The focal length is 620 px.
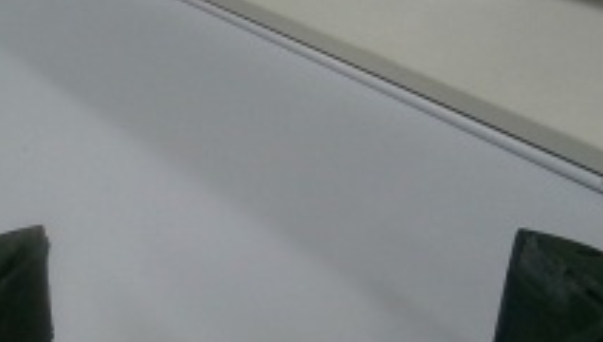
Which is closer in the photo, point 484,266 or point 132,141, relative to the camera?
point 484,266

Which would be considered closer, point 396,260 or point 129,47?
point 396,260

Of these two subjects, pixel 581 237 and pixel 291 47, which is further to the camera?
pixel 291 47

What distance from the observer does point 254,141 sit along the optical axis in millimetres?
240

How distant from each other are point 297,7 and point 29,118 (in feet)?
0.415

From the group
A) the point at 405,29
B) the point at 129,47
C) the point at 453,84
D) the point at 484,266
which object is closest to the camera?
the point at 484,266

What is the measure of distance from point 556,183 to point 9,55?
0.802ft

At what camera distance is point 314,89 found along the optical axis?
263mm

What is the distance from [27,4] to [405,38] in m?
0.204

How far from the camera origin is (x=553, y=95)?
0.233 metres

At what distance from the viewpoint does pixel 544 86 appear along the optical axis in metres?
0.236

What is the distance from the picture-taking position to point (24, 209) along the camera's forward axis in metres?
0.216

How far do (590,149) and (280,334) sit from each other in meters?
0.117

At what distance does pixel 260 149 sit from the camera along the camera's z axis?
237 millimetres

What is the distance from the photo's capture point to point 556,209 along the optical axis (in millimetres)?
212

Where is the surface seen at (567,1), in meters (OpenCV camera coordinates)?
(0.106, -0.067, 0.276)

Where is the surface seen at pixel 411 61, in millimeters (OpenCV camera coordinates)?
(41, -41, 252)

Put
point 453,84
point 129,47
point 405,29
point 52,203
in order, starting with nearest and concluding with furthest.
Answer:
point 52,203 → point 453,84 → point 405,29 → point 129,47

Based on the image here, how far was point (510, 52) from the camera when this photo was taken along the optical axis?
0.252m

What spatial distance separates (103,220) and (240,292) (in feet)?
0.194

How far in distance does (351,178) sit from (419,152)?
28 millimetres

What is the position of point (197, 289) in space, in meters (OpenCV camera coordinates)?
(-0.033, 0.037, 0.189)

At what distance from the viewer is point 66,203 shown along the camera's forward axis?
218 millimetres
